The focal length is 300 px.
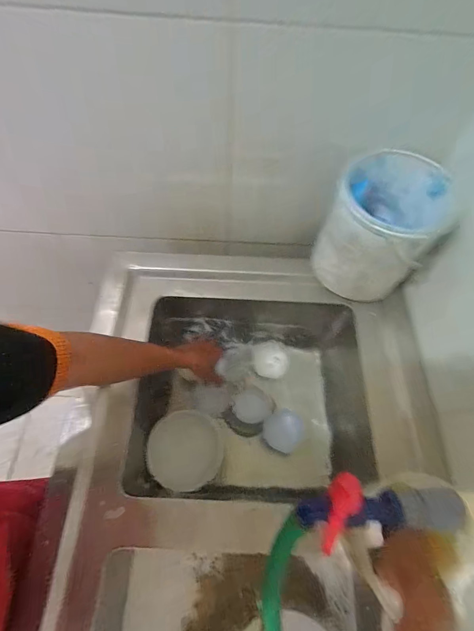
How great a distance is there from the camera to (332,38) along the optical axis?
315 mm

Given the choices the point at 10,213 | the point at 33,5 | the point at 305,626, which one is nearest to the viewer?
the point at 33,5

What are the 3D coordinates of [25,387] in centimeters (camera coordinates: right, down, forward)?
(-22.2, 7.6, 31.5)

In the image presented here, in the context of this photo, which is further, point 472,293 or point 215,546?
point 472,293

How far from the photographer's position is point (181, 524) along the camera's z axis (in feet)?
1.426

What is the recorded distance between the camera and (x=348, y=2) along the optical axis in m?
0.281

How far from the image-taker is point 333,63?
35.0 centimetres

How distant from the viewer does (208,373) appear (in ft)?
1.950

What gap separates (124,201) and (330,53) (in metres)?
0.456

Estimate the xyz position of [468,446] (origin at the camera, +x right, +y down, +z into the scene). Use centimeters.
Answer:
(34.1, 19.5, 44.3)

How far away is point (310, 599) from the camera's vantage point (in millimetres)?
527

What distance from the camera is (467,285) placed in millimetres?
531

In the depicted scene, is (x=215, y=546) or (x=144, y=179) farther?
(x=144, y=179)

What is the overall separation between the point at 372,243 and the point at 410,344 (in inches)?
9.42

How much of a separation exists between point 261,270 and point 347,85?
1.051 feet

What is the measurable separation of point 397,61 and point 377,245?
22.4 cm

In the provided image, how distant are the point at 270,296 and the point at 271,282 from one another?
0.030 m

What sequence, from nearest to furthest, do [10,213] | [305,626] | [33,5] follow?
[33,5], [305,626], [10,213]

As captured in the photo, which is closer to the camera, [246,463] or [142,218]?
[142,218]

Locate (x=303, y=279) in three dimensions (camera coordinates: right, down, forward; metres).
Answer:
(0.136, -0.073, 0.617)

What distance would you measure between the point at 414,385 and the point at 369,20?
533 millimetres

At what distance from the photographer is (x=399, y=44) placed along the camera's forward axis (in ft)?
1.180

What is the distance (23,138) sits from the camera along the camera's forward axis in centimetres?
56.2
